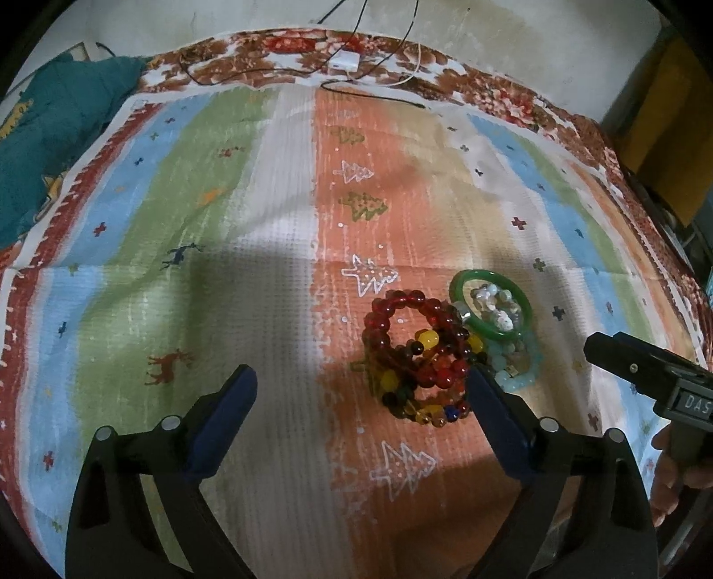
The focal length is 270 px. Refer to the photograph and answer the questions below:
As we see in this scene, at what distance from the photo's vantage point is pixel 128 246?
0.17 m

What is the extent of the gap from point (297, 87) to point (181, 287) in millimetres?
417

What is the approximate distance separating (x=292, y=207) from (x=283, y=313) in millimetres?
96

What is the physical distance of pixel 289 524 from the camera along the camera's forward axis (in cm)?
10.6

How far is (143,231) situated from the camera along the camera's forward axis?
0.18 meters

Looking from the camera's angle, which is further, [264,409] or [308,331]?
[308,331]

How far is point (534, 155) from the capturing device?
0.44 meters

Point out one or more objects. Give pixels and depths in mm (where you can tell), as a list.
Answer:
- red bead bracelet (392, 312)
- teal cushion (40, 134)
- striped cloth (223, 223): 196 mm
- white charger (344, 60): 469 mm
- green bangle (490, 303)
- light-blue bead bracelet (522, 372)

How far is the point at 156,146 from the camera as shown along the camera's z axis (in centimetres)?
24.5

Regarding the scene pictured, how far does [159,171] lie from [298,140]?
6.60 inches

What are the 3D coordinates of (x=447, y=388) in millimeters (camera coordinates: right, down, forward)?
(56, 61, 165)

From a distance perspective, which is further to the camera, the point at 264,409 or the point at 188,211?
the point at 188,211

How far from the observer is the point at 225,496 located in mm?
107

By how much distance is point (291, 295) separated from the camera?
0.597 ft

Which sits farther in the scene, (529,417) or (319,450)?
(319,450)

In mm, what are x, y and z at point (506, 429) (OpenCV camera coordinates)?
(45, 42, 69)

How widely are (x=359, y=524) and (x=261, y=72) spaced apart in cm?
69.2

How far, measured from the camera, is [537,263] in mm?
252
